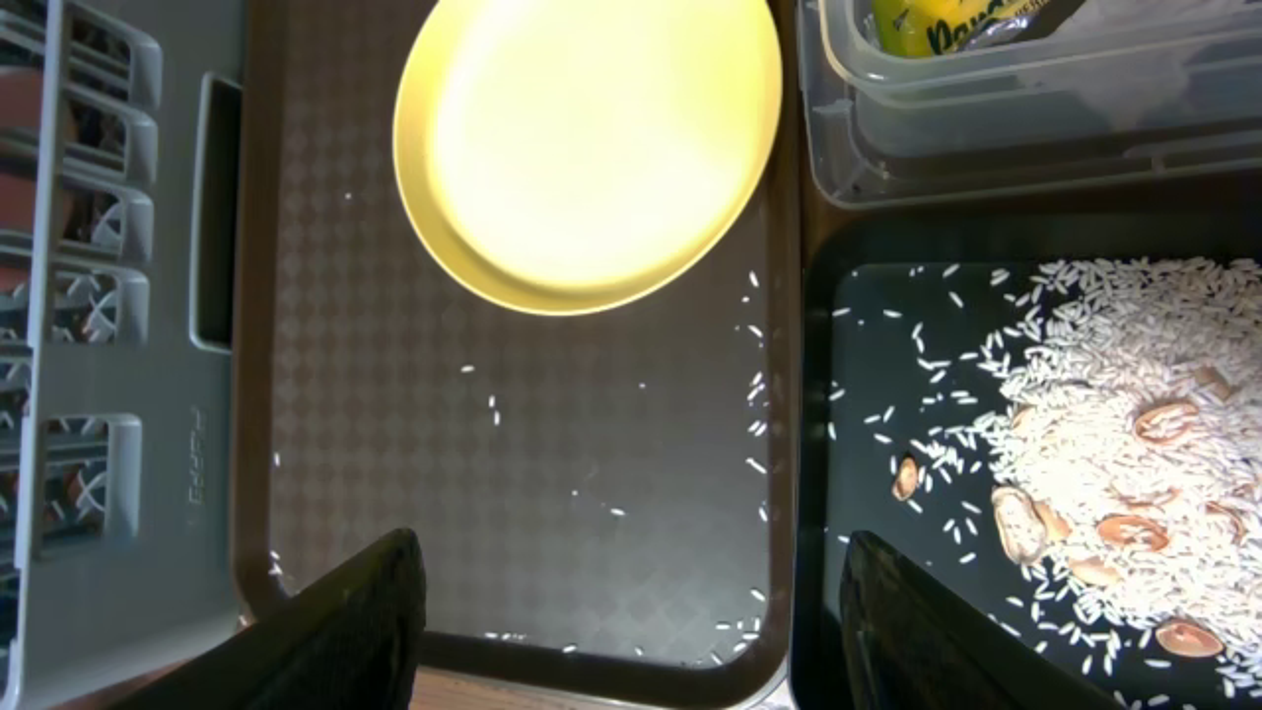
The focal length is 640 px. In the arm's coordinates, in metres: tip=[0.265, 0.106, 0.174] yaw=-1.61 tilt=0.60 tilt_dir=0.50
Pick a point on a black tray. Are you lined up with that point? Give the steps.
Black tray: at (856, 355)
Spot straight below the gripper: (769, 468)
Gap right in the picture ≈ 0.034 m
Gap up in the picture ≈ 0.046 m
Picture right, in the arm's axes = (cos(yaw), sin(yaw)) = (cos(-1.61), sin(-1.61)) = (-0.039, -0.999)
Picture up, in the arm's axes = (-sin(yaw), cos(yaw)) = (0.999, -0.039)
Move = gap right × picture right + gap up × picture up = 0.034 × (-0.039, -0.999) + 0.046 × (0.999, -0.039) = (0.045, -0.036) m
Target = tip + move = (0.265, 0.106) + (0.045, -0.036) = (0.310, 0.070) m
Distance to move = √(0.045² + (-0.036)²) = 0.058 m
Lined up (within 0.02 m)? 0.058 ≥ 0.02, so no
